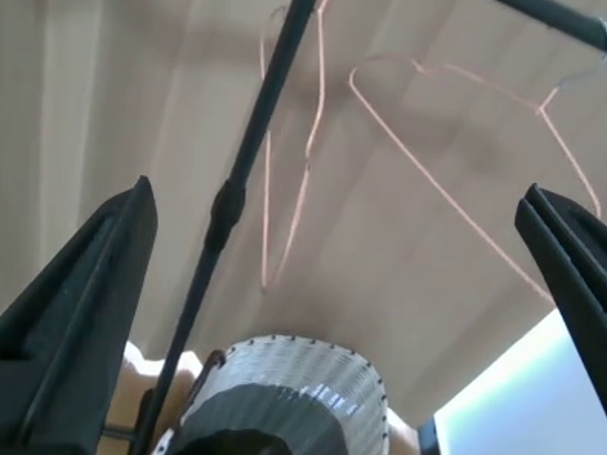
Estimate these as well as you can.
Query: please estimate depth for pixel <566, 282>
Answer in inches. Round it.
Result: 6
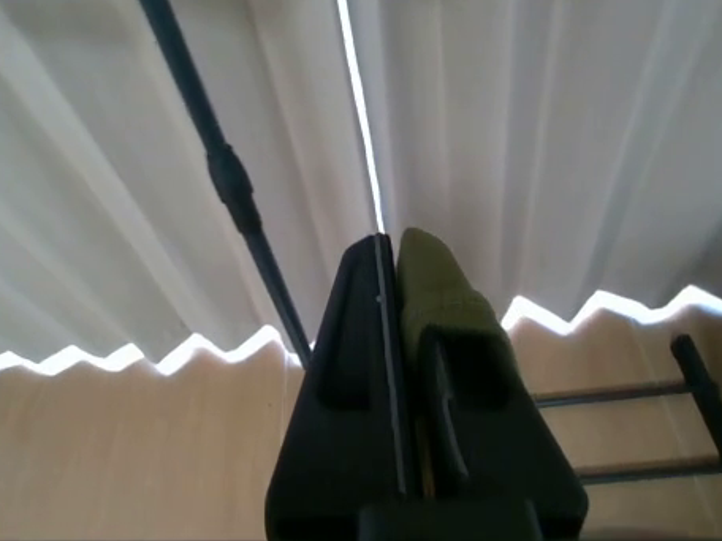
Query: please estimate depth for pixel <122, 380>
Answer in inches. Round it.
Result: 52
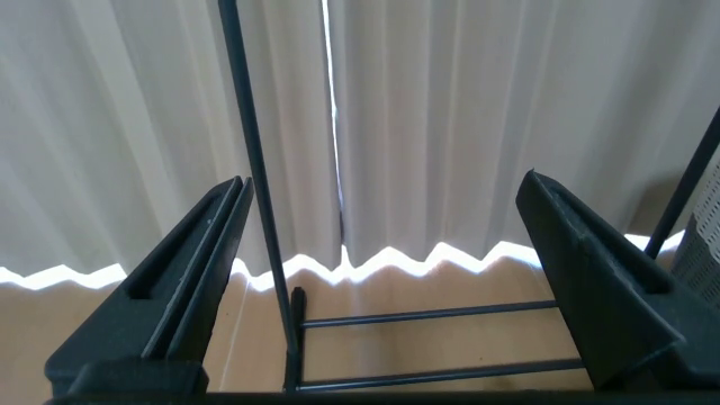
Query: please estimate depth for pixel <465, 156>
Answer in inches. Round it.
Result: 32
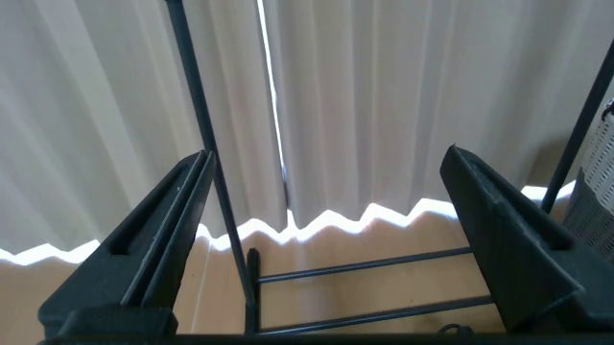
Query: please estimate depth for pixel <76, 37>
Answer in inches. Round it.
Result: 26
